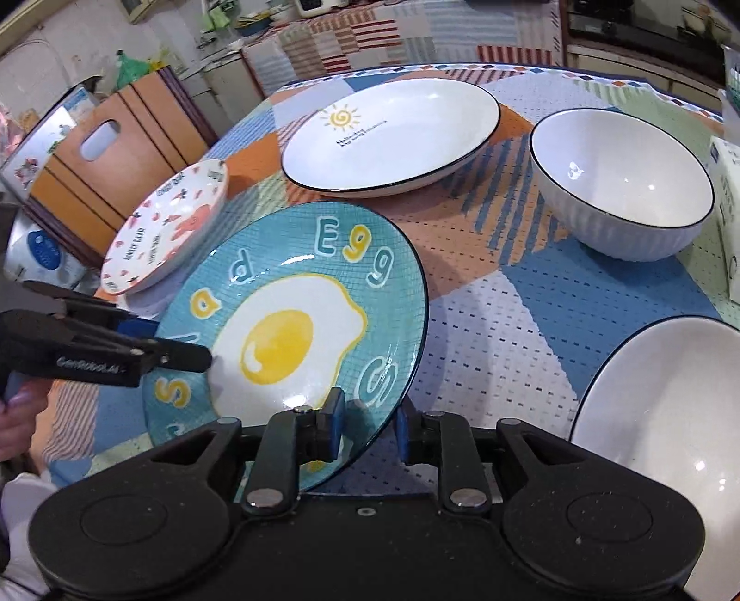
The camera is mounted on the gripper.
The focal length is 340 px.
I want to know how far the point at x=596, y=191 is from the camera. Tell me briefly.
The point at x=596, y=191 sits 0.172 m from the camera.
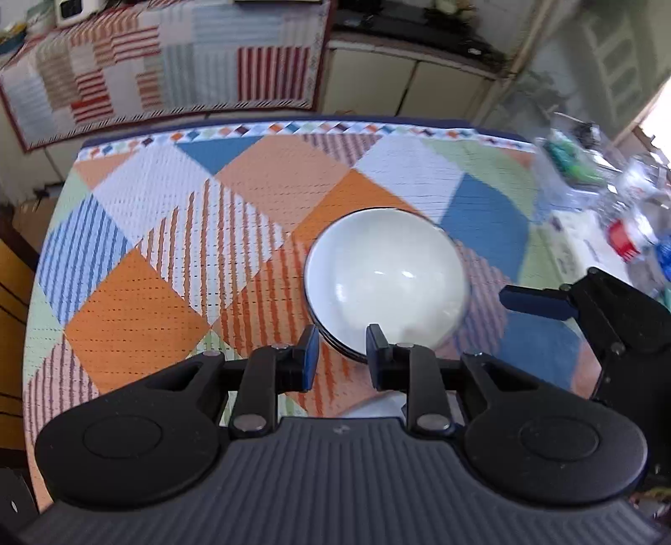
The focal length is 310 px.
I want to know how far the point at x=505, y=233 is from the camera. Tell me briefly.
The point at x=505, y=233 sits 0.359 m from the camera.
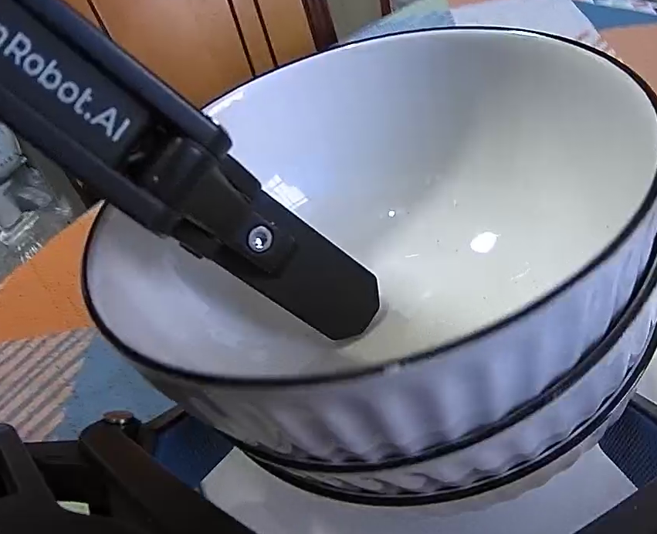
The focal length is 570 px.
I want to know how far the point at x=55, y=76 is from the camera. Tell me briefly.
The point at x=55, y=76 sits 0.077 m from the camera.
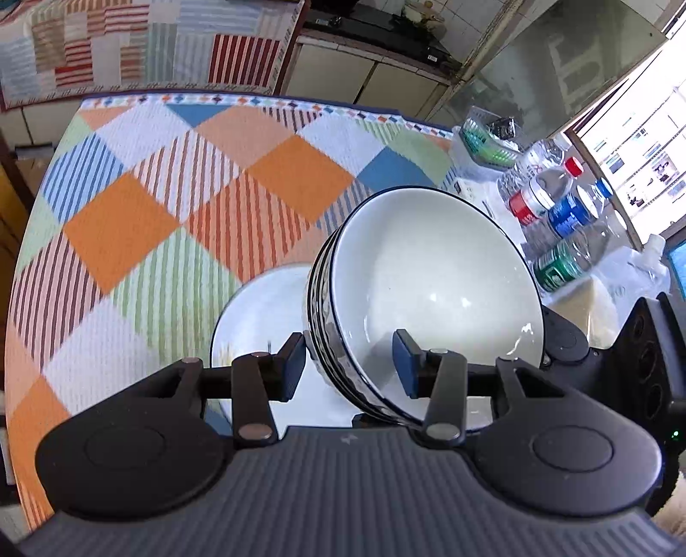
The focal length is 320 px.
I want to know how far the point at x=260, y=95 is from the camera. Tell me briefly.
The point at x=260, y=95 sits 0.496 m from the camera.
